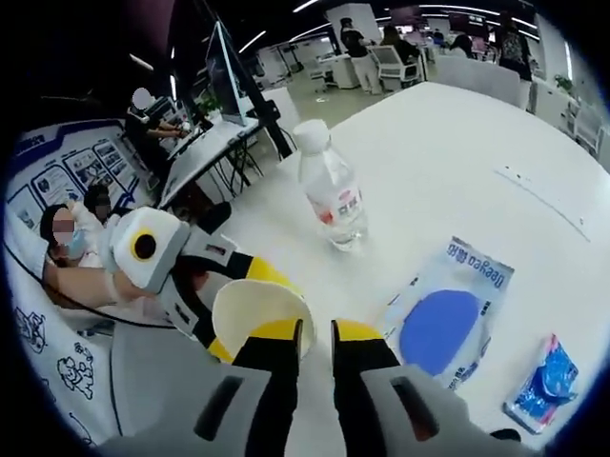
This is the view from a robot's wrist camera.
the on-screen vertical direction for getting the blue disc to the bottle is up
Relative to the bottle, the blue disc is on the right in the image.
